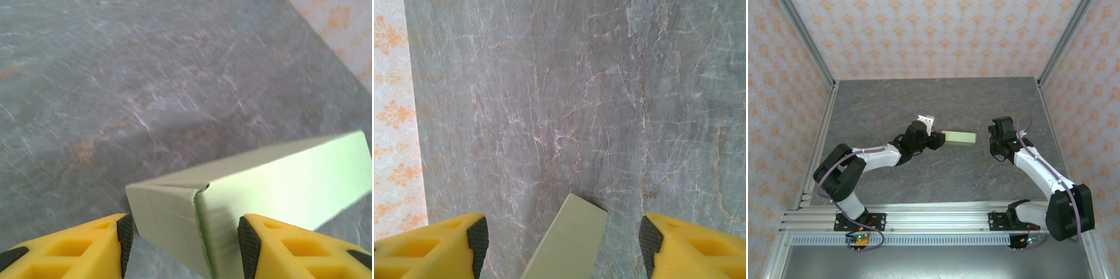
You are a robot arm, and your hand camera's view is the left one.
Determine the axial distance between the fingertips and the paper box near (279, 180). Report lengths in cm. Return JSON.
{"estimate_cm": 2.8}

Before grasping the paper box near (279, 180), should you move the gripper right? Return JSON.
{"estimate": true}

